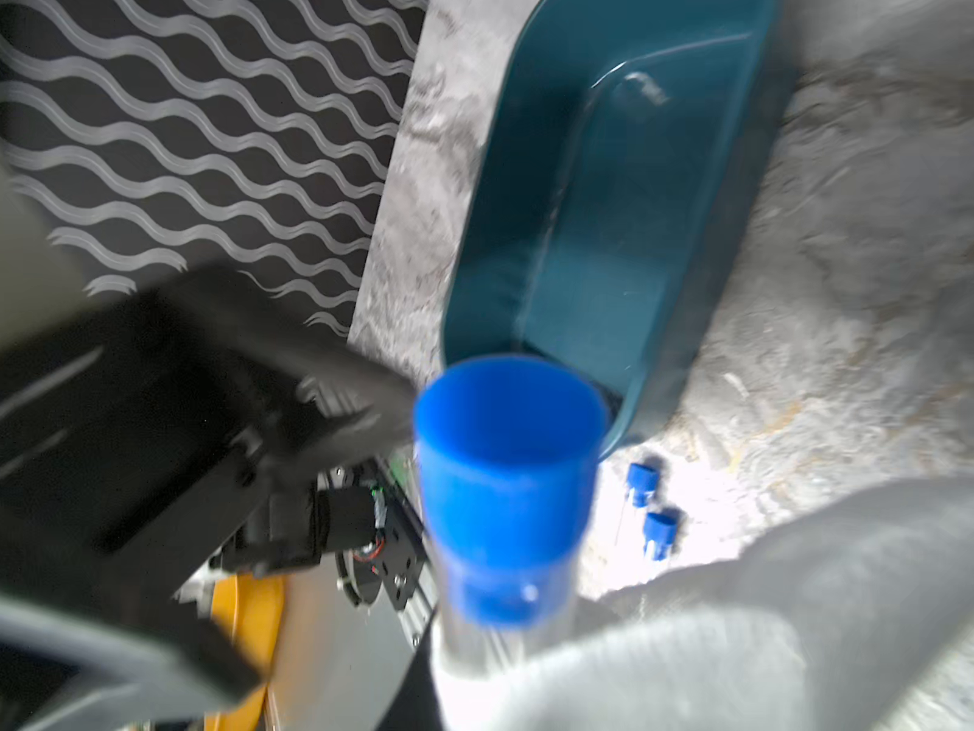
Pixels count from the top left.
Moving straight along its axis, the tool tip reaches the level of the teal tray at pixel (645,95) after 0.235 meters.
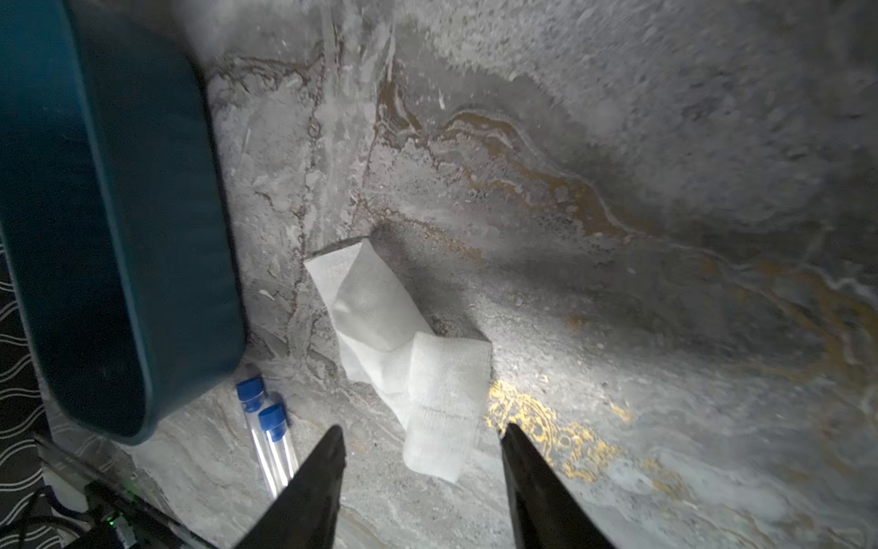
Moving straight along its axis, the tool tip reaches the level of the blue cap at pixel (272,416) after 0.083 meters.
